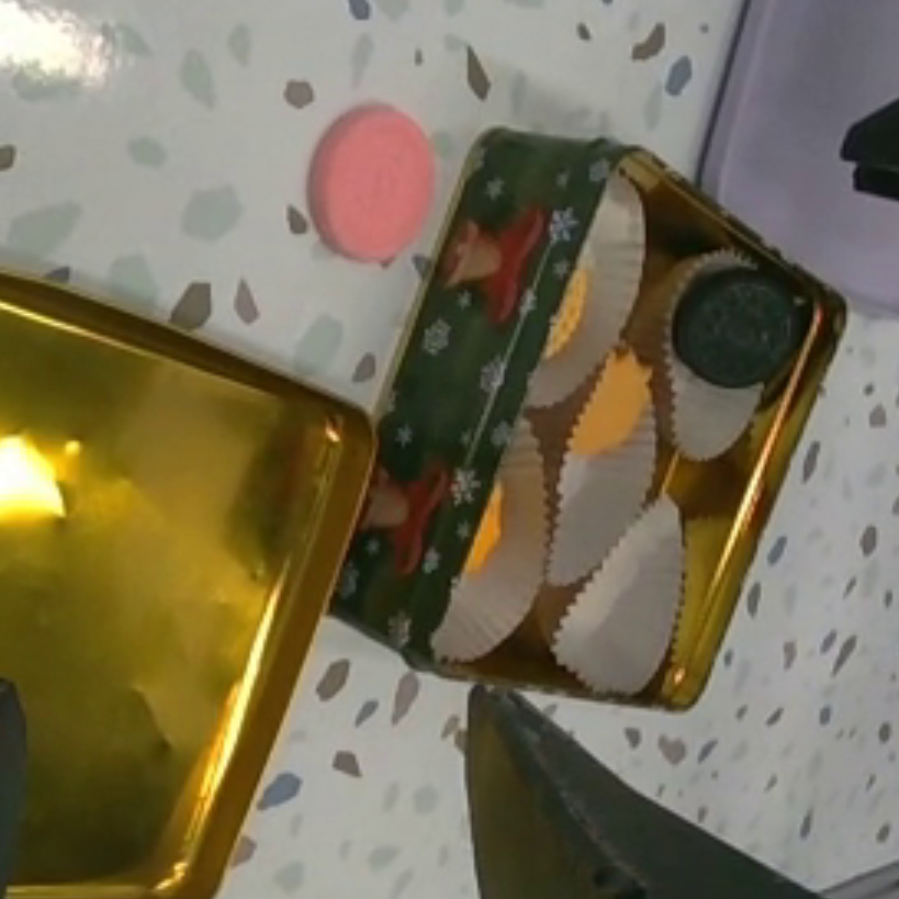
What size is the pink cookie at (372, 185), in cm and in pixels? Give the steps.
Real size ≈ 4.4 cm
Endpoints: (372, 107), (372, 258)
Size in pixels = 258 - 107 = 151 px
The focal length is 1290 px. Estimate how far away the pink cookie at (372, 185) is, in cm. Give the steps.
Depth = focal length * real size / size in pixels = 1290 * 4.4 / 151 = 37.6 cm
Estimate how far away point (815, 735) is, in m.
0.711
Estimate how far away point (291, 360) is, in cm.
38.4
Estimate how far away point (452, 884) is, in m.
0.522
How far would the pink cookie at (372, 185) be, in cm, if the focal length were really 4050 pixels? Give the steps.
Depth = focal length * real size / size in pixels = 4050 * 4.4 / 151 = 118.0 cm
